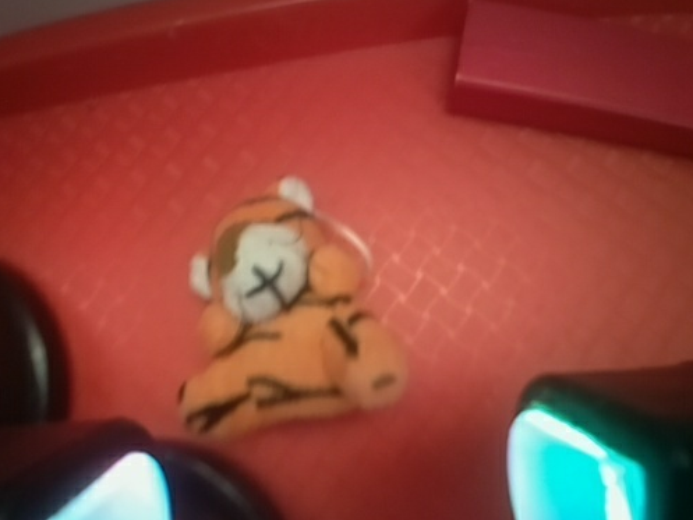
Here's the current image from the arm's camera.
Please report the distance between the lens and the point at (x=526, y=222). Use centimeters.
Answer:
approximately 12.9 centimeters
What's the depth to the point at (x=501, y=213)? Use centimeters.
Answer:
approximately 13.0 centimeters
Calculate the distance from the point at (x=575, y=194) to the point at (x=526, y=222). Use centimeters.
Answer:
approximately 1.7 centimeters
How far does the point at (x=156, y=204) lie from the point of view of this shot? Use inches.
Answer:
approximately 5.4 inches
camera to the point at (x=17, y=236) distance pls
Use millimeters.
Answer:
approximately 136 millimeters
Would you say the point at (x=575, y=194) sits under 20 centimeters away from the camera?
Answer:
yes
